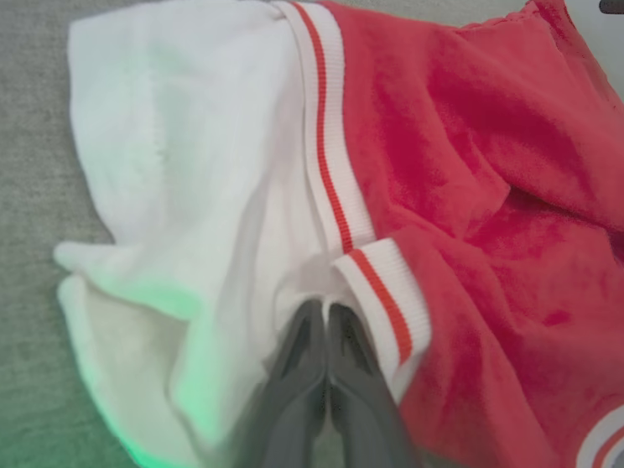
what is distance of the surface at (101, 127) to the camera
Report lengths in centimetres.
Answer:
9.5 cm
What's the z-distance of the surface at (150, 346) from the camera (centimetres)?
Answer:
8.3 cm
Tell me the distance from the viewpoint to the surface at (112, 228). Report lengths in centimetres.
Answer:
9.1 cm
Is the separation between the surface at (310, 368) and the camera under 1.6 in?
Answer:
no
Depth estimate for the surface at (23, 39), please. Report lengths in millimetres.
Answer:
108 mm
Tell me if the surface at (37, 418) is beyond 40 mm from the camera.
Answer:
yes
